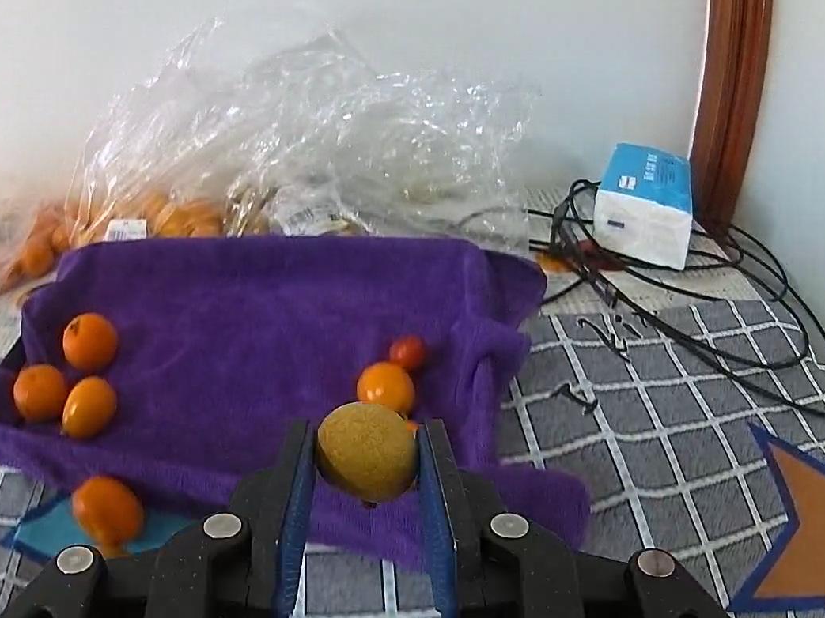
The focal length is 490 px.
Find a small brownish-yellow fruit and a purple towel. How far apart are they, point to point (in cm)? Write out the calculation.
Small brownish-yellow fruit: at (366, 450), depth ≈ 10.5 cm
Purple towel: at (239, 337), depth ≈ 33.0 cm
Gap across the image ≈ 8.9 cm
Depth gap = 33.0 - 10.5 = 22.5 cm
Distance = √(gap across the image² + depth gap²) = √(8.9² + 22.5²) = 24.2 cm
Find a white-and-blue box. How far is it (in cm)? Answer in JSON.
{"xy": [643, 212], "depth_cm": 35.1}
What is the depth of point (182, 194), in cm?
43.1
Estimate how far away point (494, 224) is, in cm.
40.4
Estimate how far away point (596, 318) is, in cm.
32.2
